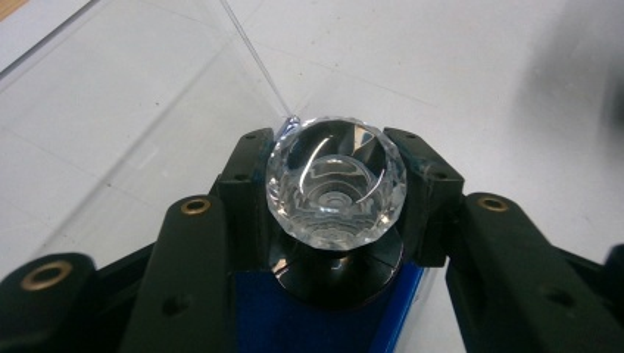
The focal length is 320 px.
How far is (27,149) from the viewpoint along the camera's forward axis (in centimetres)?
17.3

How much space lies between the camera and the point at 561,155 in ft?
0.538

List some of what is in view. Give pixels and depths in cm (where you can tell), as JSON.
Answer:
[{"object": "blue-lined box", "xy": [295, 324], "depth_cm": 11.9}, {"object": "clear faceted crystal ball", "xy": [336, 177]}, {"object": "black round seat", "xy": [334, 271], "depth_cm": 10.4}]

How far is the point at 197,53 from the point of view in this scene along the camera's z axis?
7.91 inches

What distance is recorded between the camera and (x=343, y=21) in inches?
8.31

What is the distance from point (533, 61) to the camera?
192mm

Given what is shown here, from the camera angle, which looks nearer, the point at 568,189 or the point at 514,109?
the point at 568,189

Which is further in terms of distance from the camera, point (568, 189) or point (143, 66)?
point (143, 66)

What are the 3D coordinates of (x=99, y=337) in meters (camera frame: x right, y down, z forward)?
(-0.041, 0.031, 0.062)

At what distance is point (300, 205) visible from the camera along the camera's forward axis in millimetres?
95

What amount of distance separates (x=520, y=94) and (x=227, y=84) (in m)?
0.170

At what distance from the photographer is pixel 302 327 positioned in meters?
0.119

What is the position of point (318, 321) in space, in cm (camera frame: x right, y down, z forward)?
(0.3, 5.4, 11.9)

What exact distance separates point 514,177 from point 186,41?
0.685 ft

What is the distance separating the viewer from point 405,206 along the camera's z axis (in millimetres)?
95

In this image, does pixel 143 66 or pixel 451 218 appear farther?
pixel 143 66

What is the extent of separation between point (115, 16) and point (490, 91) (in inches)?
9.81

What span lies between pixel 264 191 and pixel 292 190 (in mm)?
11
